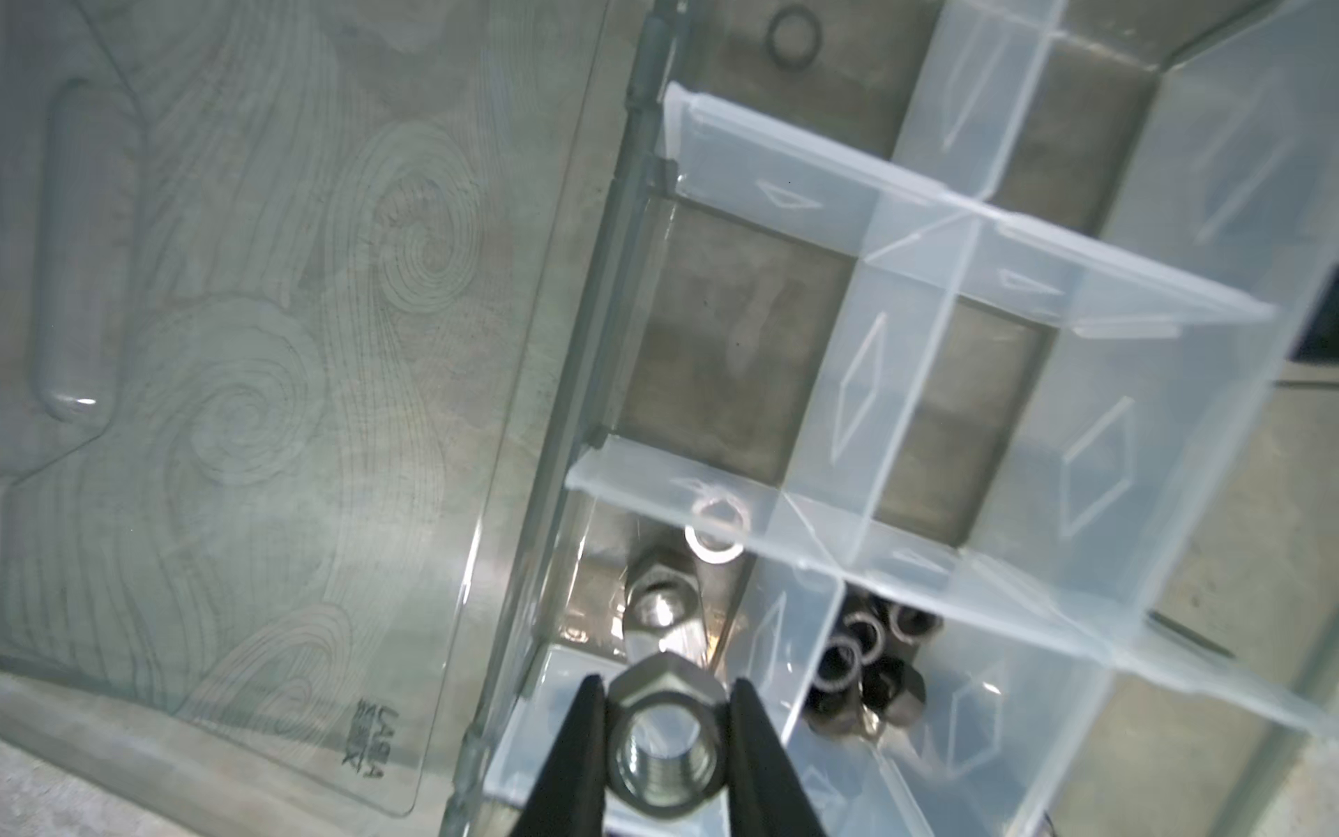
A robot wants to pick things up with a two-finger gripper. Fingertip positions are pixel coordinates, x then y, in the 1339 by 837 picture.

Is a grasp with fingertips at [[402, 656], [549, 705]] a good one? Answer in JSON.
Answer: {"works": false, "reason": "finger_hits_object"}

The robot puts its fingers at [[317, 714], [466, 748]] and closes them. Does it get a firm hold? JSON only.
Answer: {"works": true}

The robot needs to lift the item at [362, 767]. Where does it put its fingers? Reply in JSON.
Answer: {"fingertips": [[342, 695], [448, 729]]}

